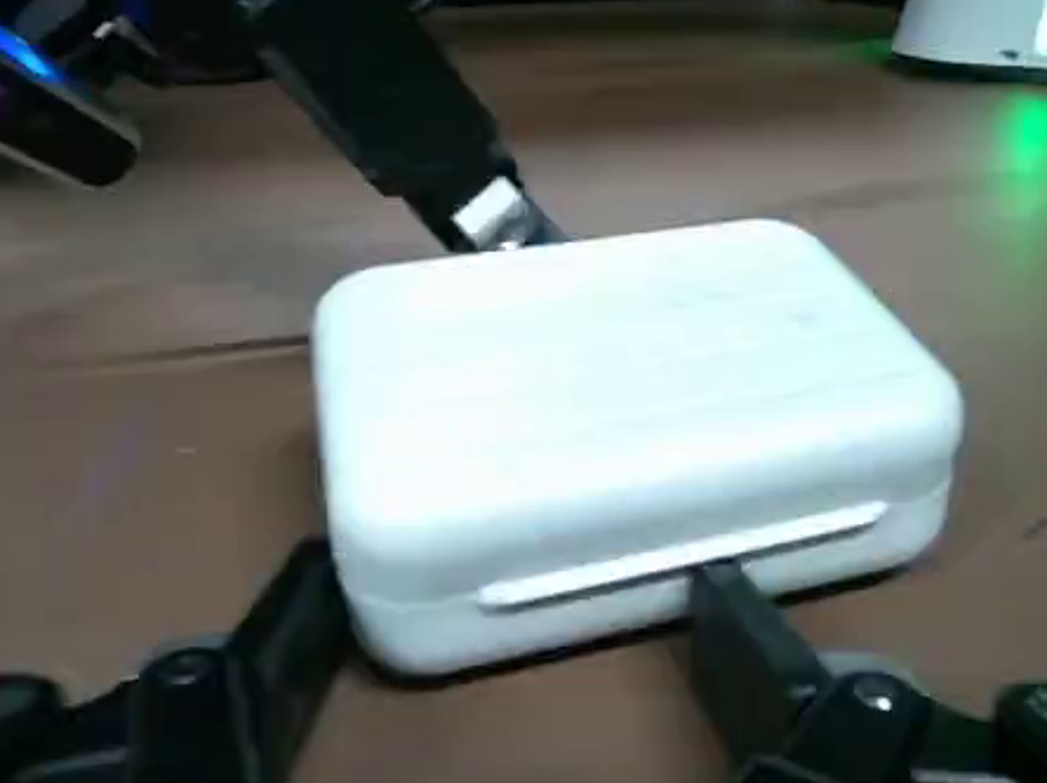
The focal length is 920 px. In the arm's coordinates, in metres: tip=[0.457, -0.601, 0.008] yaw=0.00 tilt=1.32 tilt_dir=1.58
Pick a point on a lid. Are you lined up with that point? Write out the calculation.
Lid: pixel (605, 405)
Spot straight below the gripper: (527, 579)
Gap right in the image ~ 0.014 m
Gap up in the image ~ 0.006 m
Image right, in the arm's axes = (cos(yaw), sin(yaw)) = (cos(0.00), sin(0.00)) = (1.000, 0.000)
Image up, in the arm's axes = (-sin(yaw), cos(yaw)) = (0.000, 1.000)
Move = gap right * image right + gap up * image up = 0.014 * (1.000, 0.000) + 0.006 * (0.000, 1.000) = (0.014, 0.006) m
Target = tip + move = (0.457, -0.601) + (0.014, 0.006) = (0.471, -0.595) m
Length of the move = sqrt(0.014**2 + 0.006**2) = 0.015 m
Lined up (within 0.02 m)? 0.015 < 0.02, so yes
